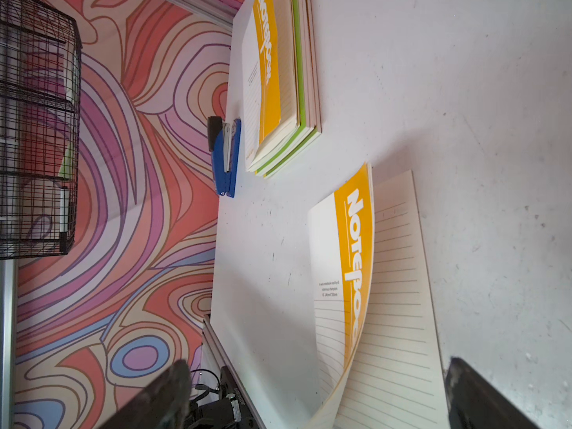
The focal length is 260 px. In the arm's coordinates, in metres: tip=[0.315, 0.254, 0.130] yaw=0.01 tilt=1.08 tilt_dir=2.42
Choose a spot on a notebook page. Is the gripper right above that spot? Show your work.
Notebook page: at (393, 404)
Where the gripper would land: (477, 333)
Error right in the picture ≈ -0.070 m
Error up in the picture ≈ -0.062 m
Picture right, in the arm's axes = (cos(yaw), sin(yaw)) = (cos(0.01), sin(0.01)) = (1.000, 0.010)
Picture up, in the arm's axes = (-sin(yaw), cos(yaw)) = (-0.010, 1.000)
Move = error right · picture right + error up · picture up = -0.070 · (1.000, 0.010) + (-0.062) · (-0.010, 1.000) = (-0.069, -0.063) m
Goal = tip + move = (0.315, 0.254) + (-0.069, -0.063) = (0.246, 0.191) m
Length of the move = √((-0.069)² + (-0.063)²) = 0.093 m
Lined up (within 0.02 m)? 0.093 ≥ 0.02, so no
